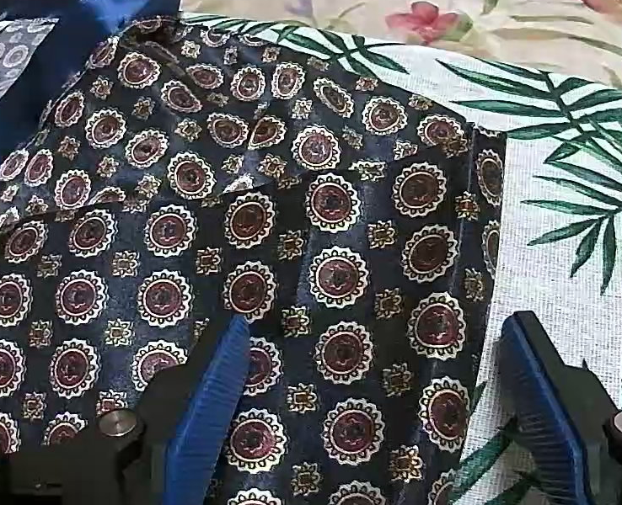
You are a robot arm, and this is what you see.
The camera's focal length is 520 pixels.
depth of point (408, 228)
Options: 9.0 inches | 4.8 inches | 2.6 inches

4.8 inches

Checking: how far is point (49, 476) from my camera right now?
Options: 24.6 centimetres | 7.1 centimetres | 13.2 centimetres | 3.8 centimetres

7.1 centimetres

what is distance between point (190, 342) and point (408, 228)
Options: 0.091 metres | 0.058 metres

0.058 metres

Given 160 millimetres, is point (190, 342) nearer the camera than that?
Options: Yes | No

Yes

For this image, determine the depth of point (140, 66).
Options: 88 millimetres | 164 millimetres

164 millimetres

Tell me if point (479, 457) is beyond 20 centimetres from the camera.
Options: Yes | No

No

